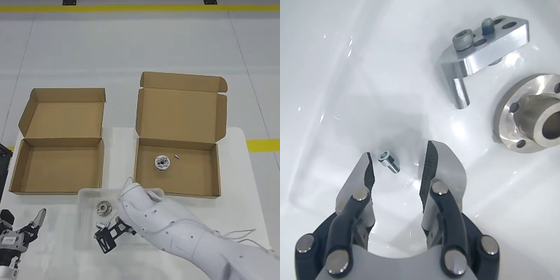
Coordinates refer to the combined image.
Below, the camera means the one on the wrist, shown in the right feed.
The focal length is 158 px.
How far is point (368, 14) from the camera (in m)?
0.088
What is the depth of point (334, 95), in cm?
11.0
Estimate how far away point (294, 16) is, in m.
0.087
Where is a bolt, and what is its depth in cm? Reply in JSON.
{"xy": [388, 160], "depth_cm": 12.6}
